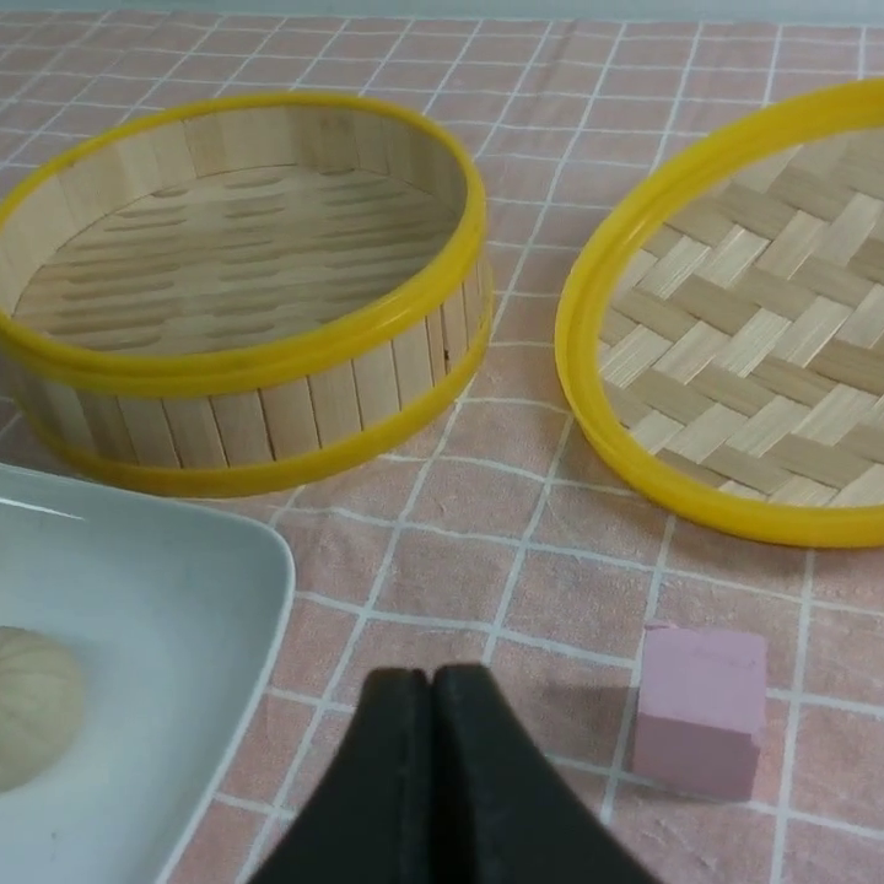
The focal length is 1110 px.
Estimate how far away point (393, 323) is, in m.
0.421
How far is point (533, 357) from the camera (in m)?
0.484
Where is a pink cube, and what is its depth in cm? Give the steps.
Location: (705, 664)
Edges: (694, 793), (709, 629)
Span in the image = sqrt((709 - 694)^2 + (793 - 629)^2) = 165 px
Actual span ≈ 4.8 cm
Distance from the camera = focal length * actual span / span in the image = 1110 * 4.8 / 165 = 32.3 cm
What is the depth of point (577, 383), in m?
0.452
